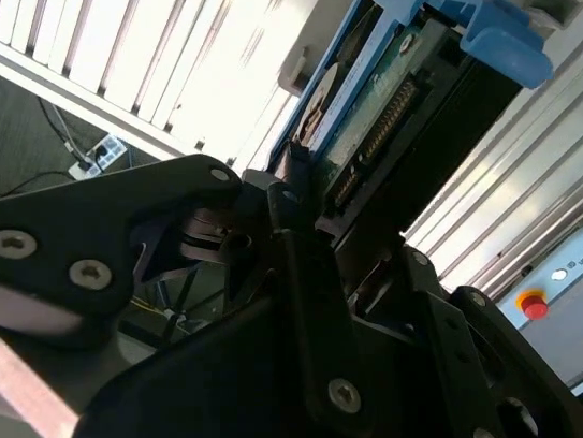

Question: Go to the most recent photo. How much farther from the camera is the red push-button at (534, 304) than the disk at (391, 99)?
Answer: It's 40.2 centimeters farther away.

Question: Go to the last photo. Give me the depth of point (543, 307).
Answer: Roughly 51.6 centimeters from the viewpoint.

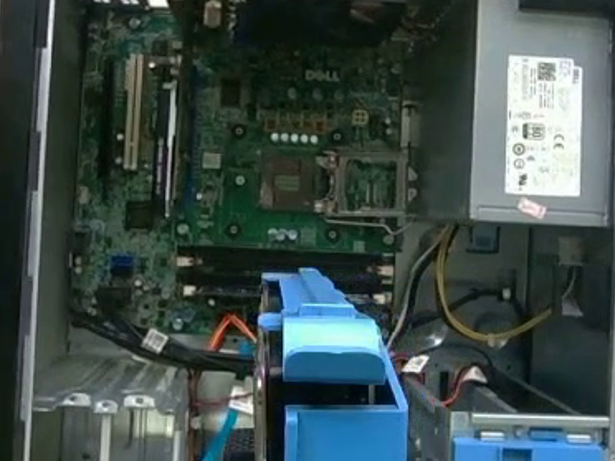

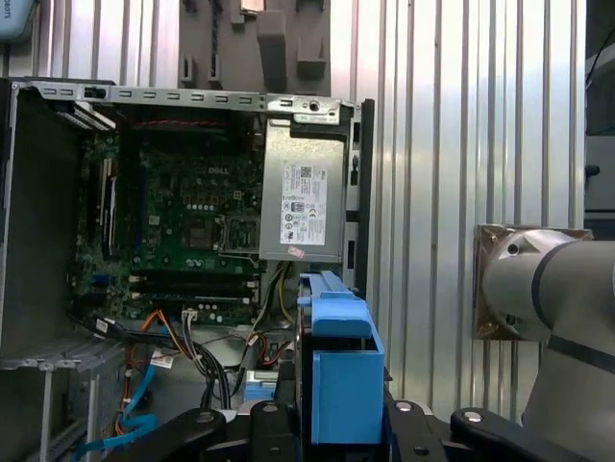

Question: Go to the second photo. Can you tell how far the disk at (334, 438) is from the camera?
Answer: Looks like 10.9 centimeters.

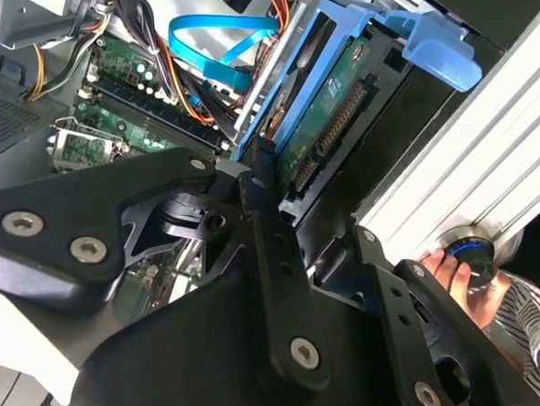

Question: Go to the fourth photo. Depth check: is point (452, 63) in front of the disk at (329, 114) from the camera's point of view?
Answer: yes

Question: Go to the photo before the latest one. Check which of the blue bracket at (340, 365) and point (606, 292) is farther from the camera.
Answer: Probably point (606, 292).

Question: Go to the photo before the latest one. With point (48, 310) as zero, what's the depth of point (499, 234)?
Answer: Close to 8.5 centimeters.

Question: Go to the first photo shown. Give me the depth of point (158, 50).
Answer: Roughly 44.6 centimeters.

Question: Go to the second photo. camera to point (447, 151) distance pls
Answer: Close to 41.3 centimeters.

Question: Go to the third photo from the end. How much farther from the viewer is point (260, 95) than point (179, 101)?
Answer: It's 7.4 centimeters farther away.

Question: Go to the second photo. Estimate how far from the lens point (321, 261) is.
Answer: Point (321, 261) sits about 49.4 centimeters away.

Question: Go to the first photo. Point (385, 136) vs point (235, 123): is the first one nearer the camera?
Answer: yes

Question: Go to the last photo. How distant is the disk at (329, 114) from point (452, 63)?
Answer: 4.0 centimeters

